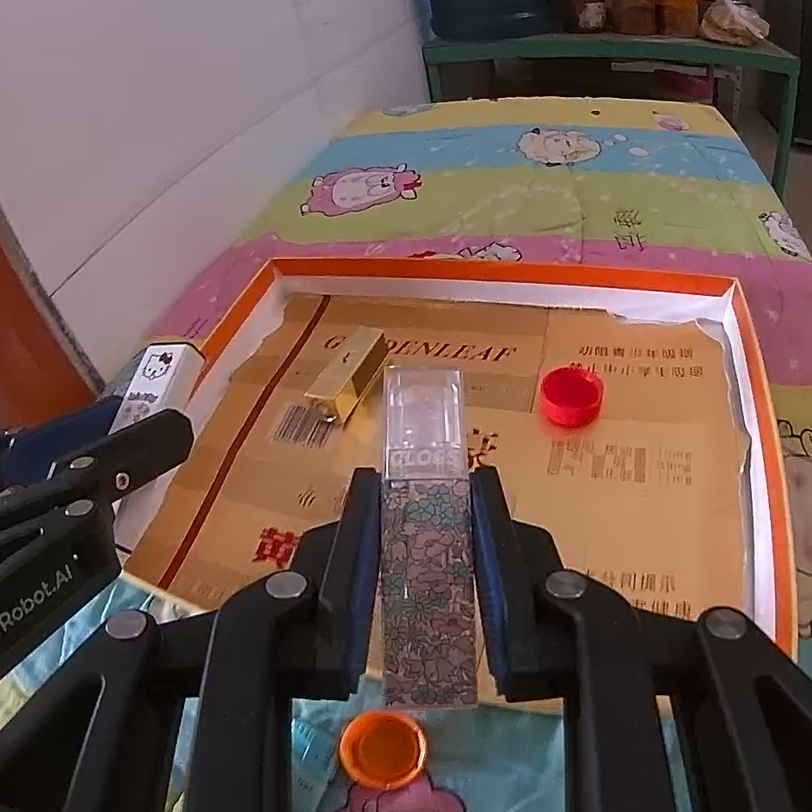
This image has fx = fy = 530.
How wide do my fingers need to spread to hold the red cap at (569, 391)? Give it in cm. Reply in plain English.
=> Somewhere near 3.0 centimetres.
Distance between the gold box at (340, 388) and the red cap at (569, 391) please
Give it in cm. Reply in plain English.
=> My estimate is 11.3 centimetres.
